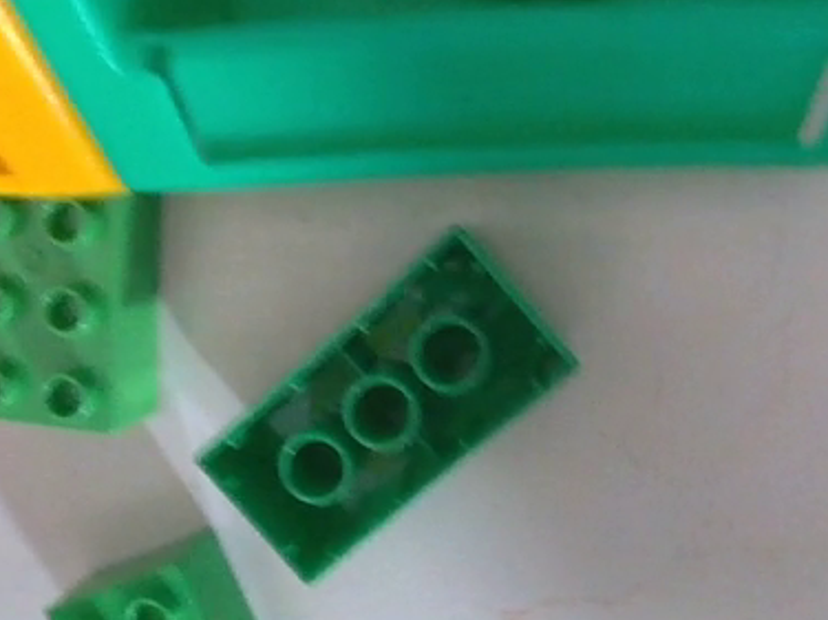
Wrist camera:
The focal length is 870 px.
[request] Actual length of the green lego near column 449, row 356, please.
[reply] It's about 6.3 centimeters long.
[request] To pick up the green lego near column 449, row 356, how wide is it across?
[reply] Roughly 3.0 centimeters.
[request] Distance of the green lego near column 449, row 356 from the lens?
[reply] It's 15.0 centimeters away.
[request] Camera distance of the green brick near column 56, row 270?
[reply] 15.7 centimeters.
